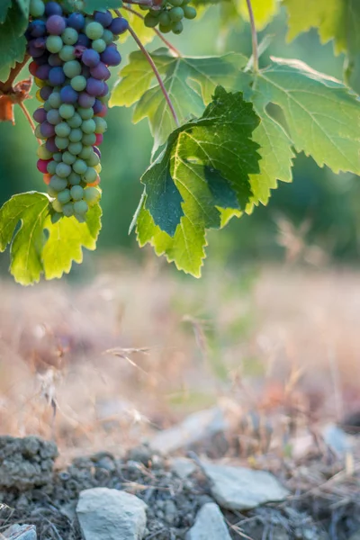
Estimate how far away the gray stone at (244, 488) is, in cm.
173.6
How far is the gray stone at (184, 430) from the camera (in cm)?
209.5
